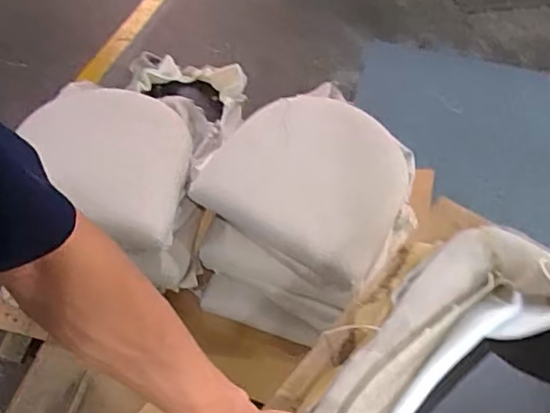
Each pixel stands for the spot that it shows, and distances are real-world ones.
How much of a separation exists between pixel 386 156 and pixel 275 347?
1.990 feet

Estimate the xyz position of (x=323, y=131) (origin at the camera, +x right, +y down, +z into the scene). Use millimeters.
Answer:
(124, -192, 1459)

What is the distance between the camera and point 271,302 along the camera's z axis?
1.48m

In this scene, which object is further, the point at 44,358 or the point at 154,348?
the point at 44,358

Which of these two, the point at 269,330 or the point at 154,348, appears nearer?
the point at 154,348

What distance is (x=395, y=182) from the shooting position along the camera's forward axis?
54.39 inches

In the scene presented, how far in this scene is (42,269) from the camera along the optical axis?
0.39 metres

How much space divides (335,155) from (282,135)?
146 mm

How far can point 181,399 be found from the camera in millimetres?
450

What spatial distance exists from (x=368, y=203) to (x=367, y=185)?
5.3cm

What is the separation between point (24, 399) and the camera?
1329mm

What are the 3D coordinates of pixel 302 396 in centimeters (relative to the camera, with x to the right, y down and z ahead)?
(2.8, 19.5, 58.8)

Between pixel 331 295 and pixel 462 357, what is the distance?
0.76 meters

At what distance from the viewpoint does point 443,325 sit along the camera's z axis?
53.7cm

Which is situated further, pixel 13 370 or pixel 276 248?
pixel 13 370

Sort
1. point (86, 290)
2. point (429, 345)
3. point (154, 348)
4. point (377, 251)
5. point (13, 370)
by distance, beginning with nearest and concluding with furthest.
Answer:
1. point (86, 290)
2. point (154, 348)
3. point (429, 345)
4. point (377, 251)
5. point (13, 370)

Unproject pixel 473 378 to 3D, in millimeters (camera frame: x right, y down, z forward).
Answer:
(185, 159, 533)

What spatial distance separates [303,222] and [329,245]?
9.6 centimetres

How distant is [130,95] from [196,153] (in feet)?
0.84

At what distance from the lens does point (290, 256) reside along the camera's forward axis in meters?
1.31

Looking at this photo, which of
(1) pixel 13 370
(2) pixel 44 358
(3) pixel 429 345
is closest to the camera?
(3) pixel 429 345

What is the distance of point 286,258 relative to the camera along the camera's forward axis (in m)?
1.32

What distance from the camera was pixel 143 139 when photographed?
5.015 feet
